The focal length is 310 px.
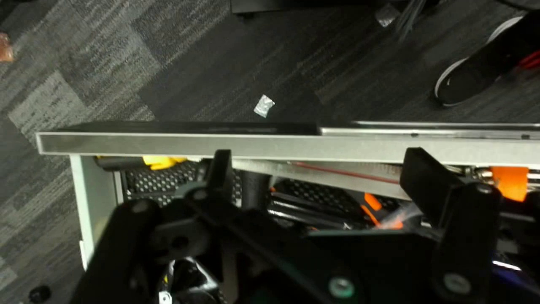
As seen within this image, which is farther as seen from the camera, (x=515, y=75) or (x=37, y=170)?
(x=37, y=170)

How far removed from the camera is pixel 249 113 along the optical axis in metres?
1.172

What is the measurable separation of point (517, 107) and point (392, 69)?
1.353ft

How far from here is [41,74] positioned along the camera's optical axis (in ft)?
4.267

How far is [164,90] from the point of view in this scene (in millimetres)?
1219

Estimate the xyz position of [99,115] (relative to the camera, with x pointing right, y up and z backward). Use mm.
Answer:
(-712, 158, -1286)

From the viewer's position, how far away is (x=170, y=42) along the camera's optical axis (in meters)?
1.184

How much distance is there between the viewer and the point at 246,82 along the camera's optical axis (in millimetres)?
1157

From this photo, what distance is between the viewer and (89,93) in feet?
4.193

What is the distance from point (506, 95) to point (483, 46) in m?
0.177

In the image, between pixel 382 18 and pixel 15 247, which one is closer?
pixel 382 18

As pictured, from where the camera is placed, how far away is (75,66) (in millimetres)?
1268

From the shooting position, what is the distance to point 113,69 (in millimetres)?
1243

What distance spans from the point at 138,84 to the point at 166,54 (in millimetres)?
167

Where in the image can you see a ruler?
[337,175]

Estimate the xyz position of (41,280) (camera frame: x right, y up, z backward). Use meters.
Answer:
(-1.074, -0.594, -1.452)

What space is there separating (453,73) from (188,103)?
0.946m

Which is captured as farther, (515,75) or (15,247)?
(15,247)
